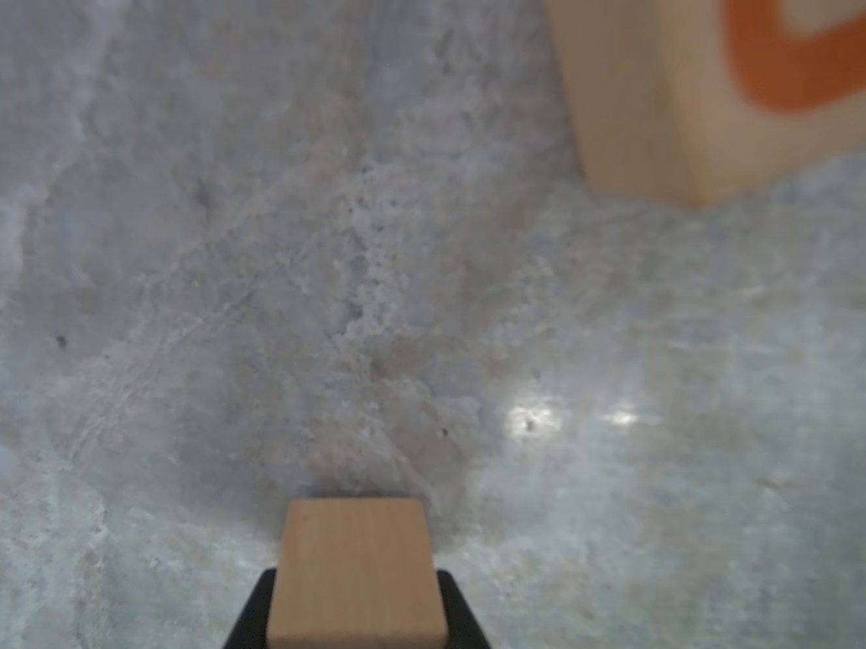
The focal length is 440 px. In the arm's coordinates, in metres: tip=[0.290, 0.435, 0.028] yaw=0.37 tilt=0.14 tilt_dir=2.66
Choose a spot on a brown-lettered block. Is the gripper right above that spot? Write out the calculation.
Brown-lettered block: pixel (359, 624)
Where the gripper would land: (371, 592)
Offset right in the picture ≈ 0.000 m
Offset up in the picture ≈ 0.016 m (as if seen from straight overhead; perspective puts the point's pixel below the landing spot)
Picture right, in the arm's axes = (cos(yaw), sin(yaw)) = (cos(0.37), sin(0.37)) = (0.932, 0.362)
Picture up, in the arm's axes = (-sin(yaw), cos(yaw)) = (-0.362, 0.932)
Move = offset right × picture right + offset up × picture up = 0.000 × (0.932, 0.362) + 0.016 × (-0.362, 0.932) = (-0.006, 0.015) m
Goal = tip + move = (0.290, 0.435) + (-0.006, 0.015) = (0.284, 0.450) m
Distance to move = √((-0.006)² + 0.015²) = 0.016 m
Lined up (within 0.02 m)? 0.016 < 0.02, so yes
